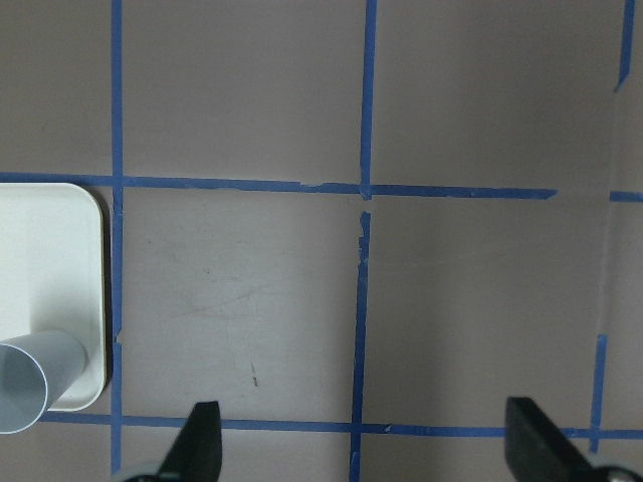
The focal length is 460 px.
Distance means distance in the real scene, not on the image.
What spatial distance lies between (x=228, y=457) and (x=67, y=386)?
0.562 ft

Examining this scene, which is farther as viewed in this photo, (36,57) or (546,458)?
(36,57)

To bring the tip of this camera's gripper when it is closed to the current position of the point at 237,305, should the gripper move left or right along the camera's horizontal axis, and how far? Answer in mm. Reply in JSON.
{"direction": "left", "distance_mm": 100}

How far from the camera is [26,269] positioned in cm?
46.0

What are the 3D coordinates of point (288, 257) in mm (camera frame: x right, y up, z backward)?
(-37, -17, -461)

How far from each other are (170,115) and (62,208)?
139 millimetres

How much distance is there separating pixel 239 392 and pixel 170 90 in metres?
0.306

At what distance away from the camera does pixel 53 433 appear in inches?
18.74

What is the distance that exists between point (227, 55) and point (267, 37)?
42 millimetres

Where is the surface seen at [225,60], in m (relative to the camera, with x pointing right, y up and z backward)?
(-0.097, 0.173, -0.447)

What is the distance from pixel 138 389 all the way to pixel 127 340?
0.167 feet

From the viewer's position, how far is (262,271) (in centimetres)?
46.3

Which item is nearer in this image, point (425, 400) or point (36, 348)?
point (36, 348)

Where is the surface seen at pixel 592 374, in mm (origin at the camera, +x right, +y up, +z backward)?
(270, -136, -470)

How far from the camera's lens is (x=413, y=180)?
17.93 inches

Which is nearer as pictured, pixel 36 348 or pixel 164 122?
pixel 36 348

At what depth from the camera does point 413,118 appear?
0.451 m

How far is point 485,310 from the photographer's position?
465 millimetres

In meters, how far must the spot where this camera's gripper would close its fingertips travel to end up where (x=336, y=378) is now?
0.321

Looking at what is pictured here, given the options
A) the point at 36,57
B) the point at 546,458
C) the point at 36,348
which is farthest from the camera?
the point at 36,57

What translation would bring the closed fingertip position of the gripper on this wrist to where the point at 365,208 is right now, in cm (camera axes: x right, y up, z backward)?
(2.7, 9.0, -29.7)

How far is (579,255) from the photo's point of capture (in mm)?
461

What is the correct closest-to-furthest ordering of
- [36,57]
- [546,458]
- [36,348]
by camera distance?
[546,458] → [36,348] → [36,57]

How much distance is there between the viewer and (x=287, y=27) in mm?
444

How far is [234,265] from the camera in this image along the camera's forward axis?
0.462m

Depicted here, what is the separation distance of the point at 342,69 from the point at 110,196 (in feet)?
0.847

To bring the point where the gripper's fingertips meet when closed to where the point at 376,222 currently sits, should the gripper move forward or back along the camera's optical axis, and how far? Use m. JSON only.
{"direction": "forward", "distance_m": 0.298}
